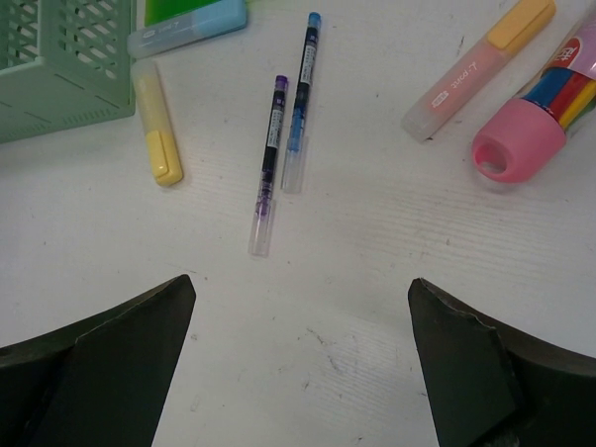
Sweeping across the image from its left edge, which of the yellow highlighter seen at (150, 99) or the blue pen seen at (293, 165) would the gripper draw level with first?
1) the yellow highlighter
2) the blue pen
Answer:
1
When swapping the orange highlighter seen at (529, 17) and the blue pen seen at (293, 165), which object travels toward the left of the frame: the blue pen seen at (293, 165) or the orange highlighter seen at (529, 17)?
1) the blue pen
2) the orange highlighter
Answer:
2
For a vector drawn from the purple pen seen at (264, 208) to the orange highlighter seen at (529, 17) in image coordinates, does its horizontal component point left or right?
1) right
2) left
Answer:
1
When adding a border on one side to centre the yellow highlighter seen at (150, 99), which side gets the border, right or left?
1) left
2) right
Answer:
1
